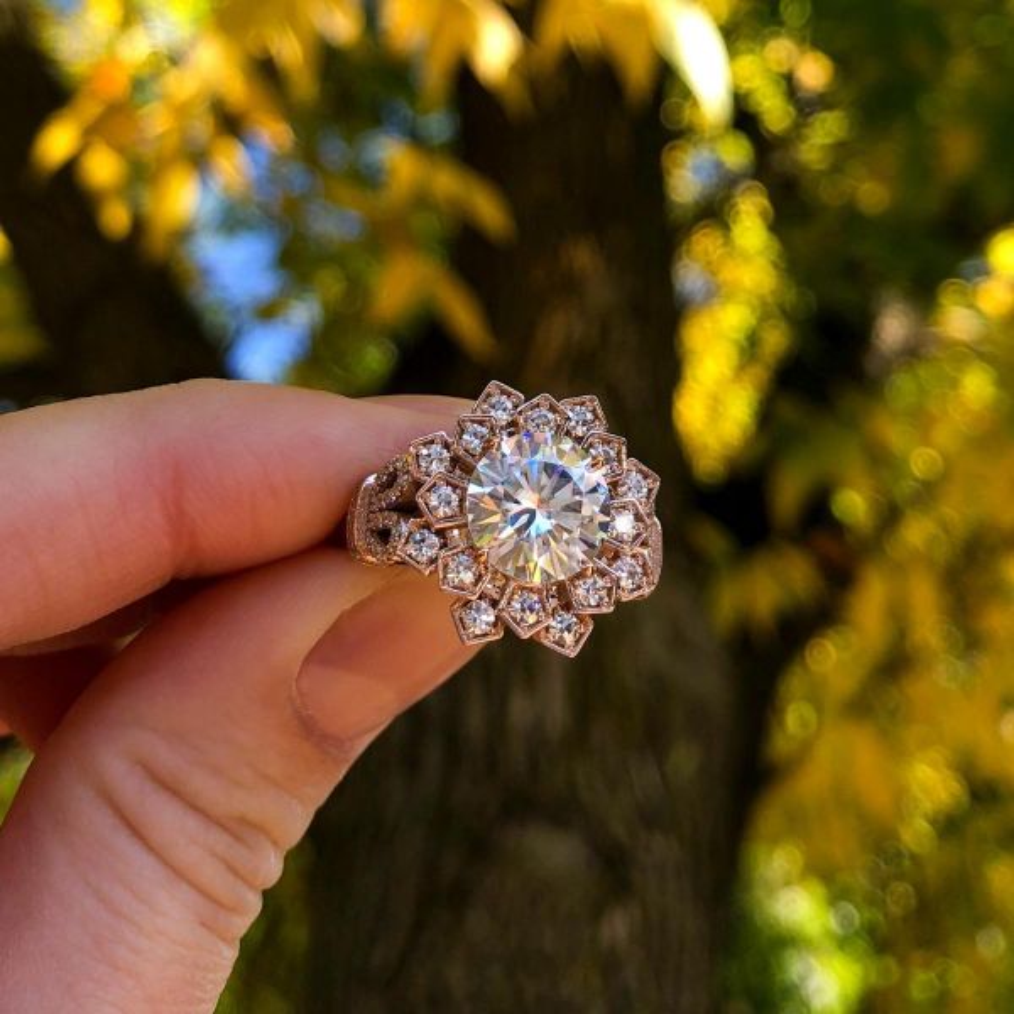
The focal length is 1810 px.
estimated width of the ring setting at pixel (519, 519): 2.1 cm
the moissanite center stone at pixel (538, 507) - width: 1.0 cm
